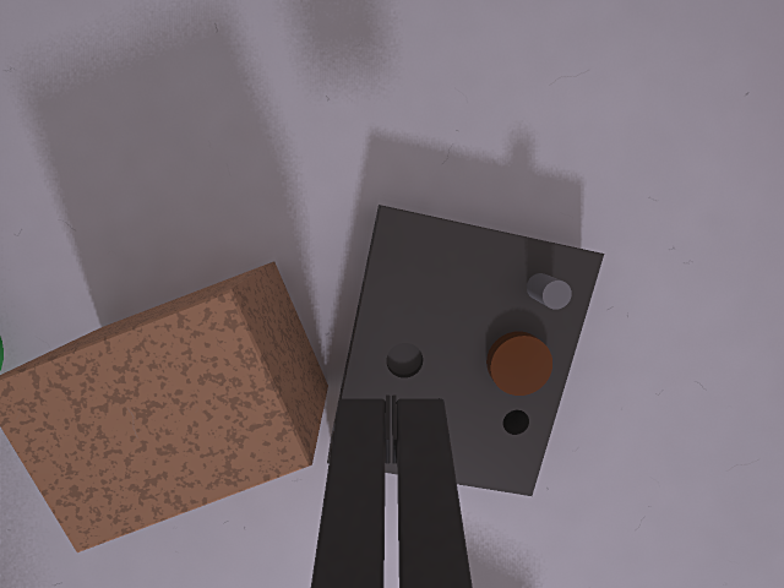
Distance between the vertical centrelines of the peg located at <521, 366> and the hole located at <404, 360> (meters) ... 0.05
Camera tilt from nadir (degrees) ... 12
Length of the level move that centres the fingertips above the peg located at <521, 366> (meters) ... 0.06
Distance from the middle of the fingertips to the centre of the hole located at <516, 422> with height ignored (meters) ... 0.07
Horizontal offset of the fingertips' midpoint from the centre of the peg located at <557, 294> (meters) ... 0.07
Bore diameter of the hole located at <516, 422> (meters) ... 0.01
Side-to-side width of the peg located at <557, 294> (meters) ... 0.01
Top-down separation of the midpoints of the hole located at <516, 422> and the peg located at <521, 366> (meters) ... 0.03
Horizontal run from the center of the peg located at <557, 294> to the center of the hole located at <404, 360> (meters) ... 0.06
